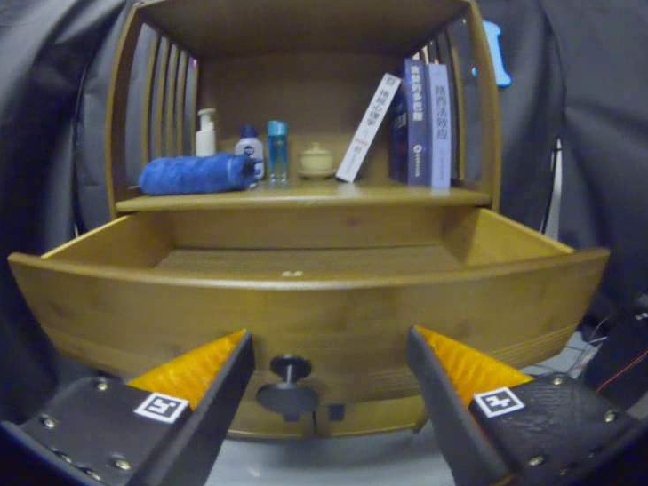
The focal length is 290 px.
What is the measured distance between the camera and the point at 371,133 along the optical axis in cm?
49.5

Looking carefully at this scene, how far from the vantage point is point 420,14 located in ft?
1.124

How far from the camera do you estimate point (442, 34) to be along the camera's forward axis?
1.295 feet

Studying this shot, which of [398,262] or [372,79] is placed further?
[372,79]

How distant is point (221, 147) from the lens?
63.8cm

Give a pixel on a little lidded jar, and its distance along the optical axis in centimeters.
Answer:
(316, 157), 56.7 centimeters

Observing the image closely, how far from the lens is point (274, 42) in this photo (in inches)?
19.39

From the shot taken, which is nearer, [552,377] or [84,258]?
[552,377]

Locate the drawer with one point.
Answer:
[307,298]

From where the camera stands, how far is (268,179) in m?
0.634

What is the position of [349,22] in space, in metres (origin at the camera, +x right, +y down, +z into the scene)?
(0.046, -0.486, 0.403)

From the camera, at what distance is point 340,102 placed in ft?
2.048

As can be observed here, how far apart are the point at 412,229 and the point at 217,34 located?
0.597 metres

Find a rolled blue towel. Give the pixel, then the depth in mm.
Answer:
(196, 174), 381 mm

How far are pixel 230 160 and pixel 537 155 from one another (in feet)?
3.274

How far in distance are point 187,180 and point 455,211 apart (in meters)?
0.418

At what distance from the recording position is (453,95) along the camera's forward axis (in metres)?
0.408

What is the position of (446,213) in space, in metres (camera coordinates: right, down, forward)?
(0.212, -0.056, 0.471)

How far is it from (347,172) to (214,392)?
495 millimetres

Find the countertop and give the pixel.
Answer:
(307,198)
